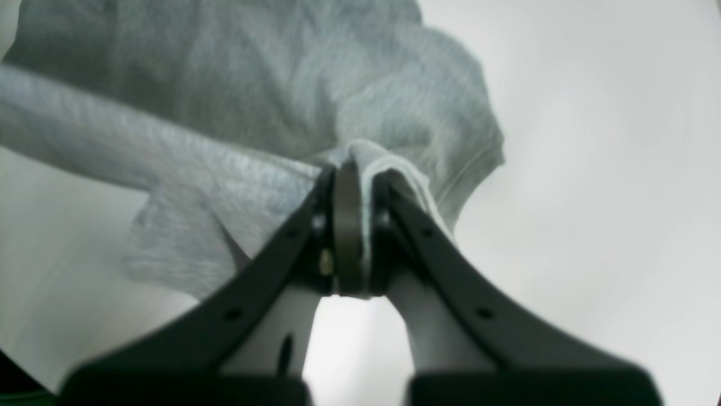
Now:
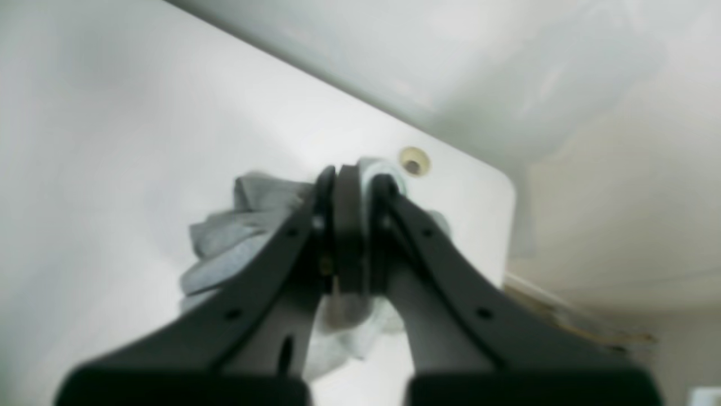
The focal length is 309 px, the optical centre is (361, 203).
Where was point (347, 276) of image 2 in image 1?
on the gripper
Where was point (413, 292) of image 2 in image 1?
on the gripper
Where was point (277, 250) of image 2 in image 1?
on the gripper
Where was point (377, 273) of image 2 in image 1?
on the gripper
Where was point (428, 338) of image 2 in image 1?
on the gripper
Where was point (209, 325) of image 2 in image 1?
on the gripper
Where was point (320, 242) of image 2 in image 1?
on the gripper
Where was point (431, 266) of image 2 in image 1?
on the gripper
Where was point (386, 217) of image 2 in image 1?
on the gripper
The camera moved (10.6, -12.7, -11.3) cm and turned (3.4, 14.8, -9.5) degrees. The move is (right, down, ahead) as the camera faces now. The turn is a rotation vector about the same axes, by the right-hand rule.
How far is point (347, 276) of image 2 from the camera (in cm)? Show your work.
Same point in image 1: it moves with the camera, so can't triangulate
Depth ≈ 9.8 cm
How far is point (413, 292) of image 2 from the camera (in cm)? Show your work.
Same point in image 1: it moves with the camera, so can't triangulate
Depth ≈ 8.1 cm
